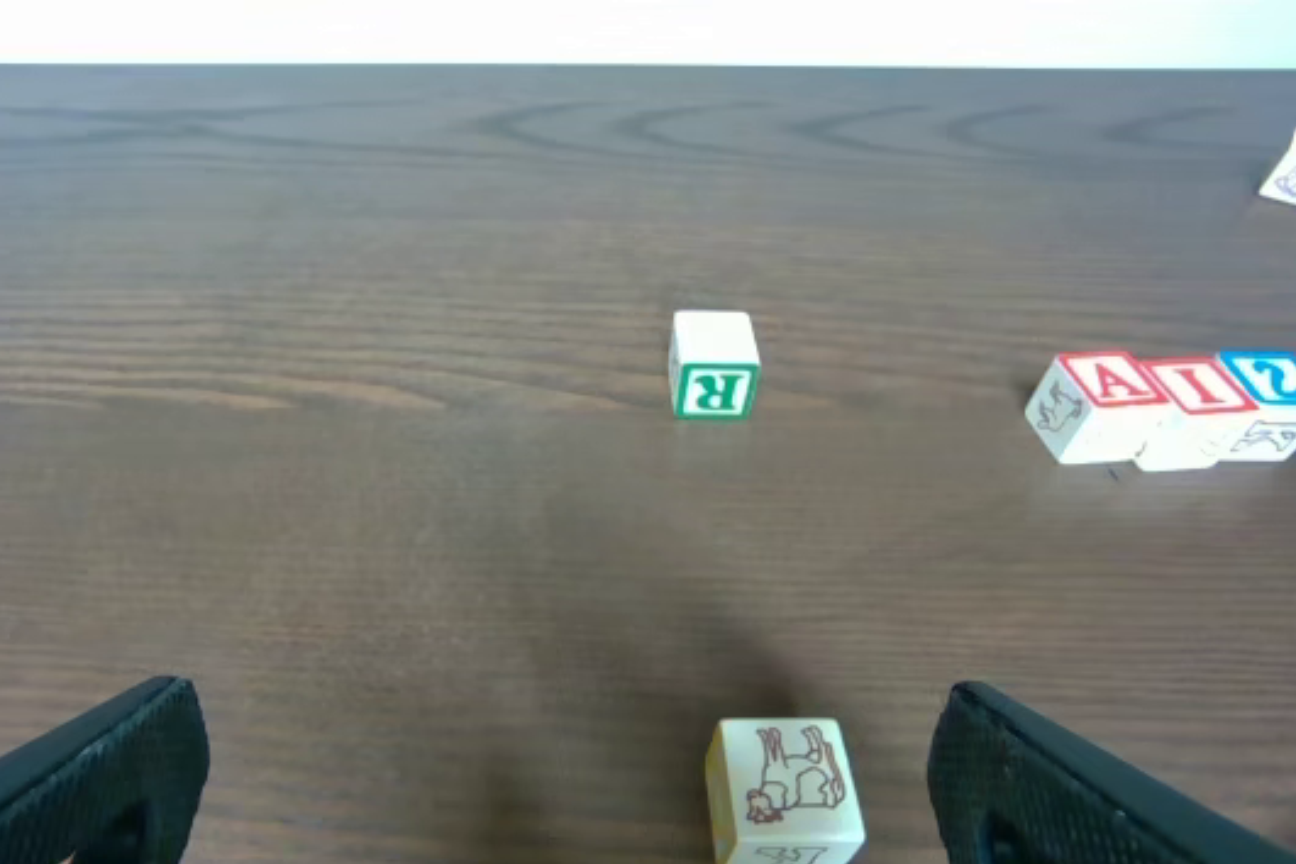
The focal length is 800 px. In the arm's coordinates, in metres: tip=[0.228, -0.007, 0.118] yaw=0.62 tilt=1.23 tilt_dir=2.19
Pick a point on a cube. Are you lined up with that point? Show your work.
Cube: pixel (787, 826)
Spot straight below the gripper: below the picture
Error right in the picture: about 0.054 m
Error up in the picture: about 0.020 m
Picture right, in the arm's axes = (cos(yaw), sin(yaw)) = (cos(0.62), sin(0.62)) = (0.814, 0.581)
Picture up, in the arm's axes = (-sin(yaw), cos(yaw)) = (-0.581, 0.814)
Move = error right * picture right + error up * picture up = 0.054 * (0.814, 0.581) + 0.020 * (-0.581, 0.814) = (0.032, 0.048) m
Target = tip + move = (0.228, -0.007) + (0.032, 0.048) = (0.260, 0.041) m
Distance to move = sqrt(0.032^2 + 0.048^2) = 0.058 m
Lined up (within 0.02 m)? 0.058 >= 0.02, so no
